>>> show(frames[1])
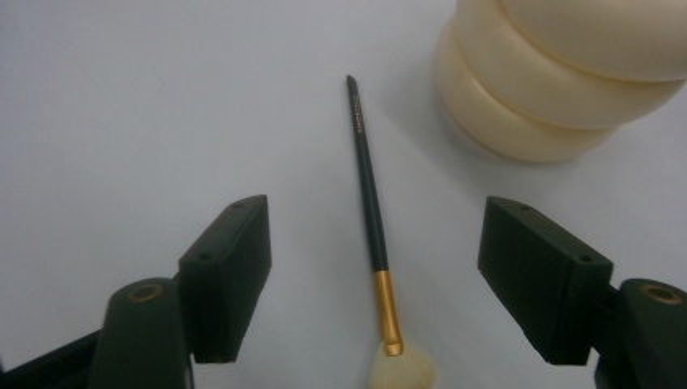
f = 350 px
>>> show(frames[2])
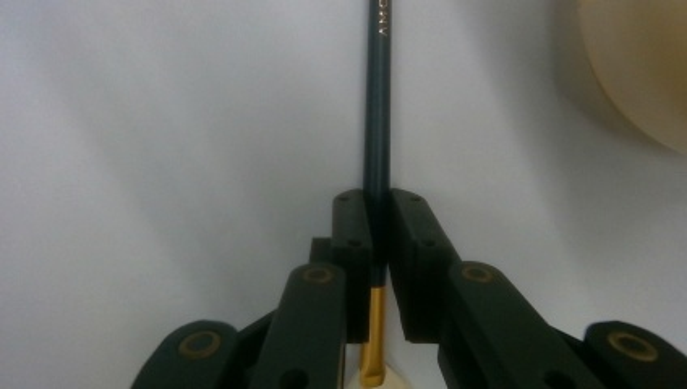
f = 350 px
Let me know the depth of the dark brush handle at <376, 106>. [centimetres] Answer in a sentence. Along the camera's viewing axis, the dark brush handle at <376, 106> is 10.0 centimeters out.
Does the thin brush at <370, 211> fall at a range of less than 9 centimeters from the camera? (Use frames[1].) No.
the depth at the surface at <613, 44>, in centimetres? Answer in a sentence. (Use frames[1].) Along the camera's viewing axis, the surface at <613, 44> is 11.3 centimeters out.
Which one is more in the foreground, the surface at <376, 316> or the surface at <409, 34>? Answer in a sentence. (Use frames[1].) Of the surface at <376, 316> and the surface at <409, 34>, the shallower in depth is the surface at <376, 316>.
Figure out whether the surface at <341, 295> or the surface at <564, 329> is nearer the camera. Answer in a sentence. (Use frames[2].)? Comparing how far the surface at <564, 329> and the surface at <341, 295> are from the camera, the nearer is the surface at <341, 295>.
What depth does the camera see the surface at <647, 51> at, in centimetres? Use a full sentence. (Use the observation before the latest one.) The distance from the camera to the surface at <647, 51> comes out to 11.2 centimeters.
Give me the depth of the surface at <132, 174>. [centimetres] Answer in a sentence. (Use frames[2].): The image puts the surface at <132, 174> at a depth of 10.7 centimeters.
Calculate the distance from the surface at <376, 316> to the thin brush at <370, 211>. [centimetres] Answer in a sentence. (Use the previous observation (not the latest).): Between the surface at <376, 316> and the thin brush at <370, 211>, the distance is 4.8 centimeters.
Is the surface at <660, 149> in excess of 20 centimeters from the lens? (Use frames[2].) No.
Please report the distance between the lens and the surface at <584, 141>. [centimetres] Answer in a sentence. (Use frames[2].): The surface at <584, 141> has a depth from the camera of 10.6 centimeters.
